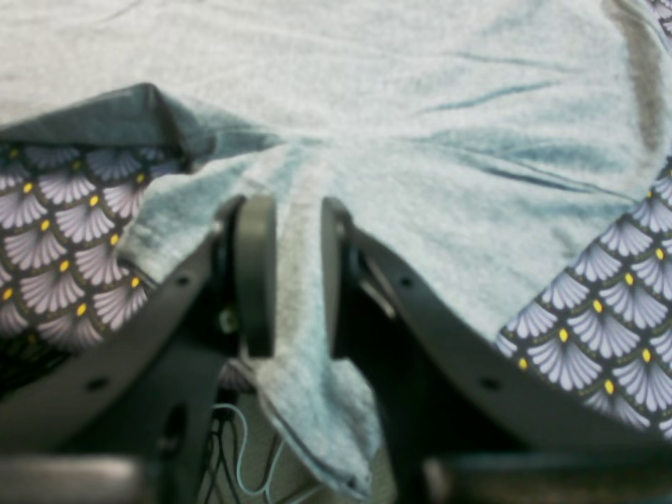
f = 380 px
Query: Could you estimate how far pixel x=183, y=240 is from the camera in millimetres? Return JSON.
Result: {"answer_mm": 192}
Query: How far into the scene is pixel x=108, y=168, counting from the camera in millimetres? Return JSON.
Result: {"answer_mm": 208}
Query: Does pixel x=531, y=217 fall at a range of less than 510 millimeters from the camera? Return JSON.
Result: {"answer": true}
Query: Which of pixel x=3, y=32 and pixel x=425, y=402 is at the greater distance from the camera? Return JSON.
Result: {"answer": "pixel x=3, y=32"}
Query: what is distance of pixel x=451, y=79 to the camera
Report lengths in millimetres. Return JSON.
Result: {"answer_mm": 255}
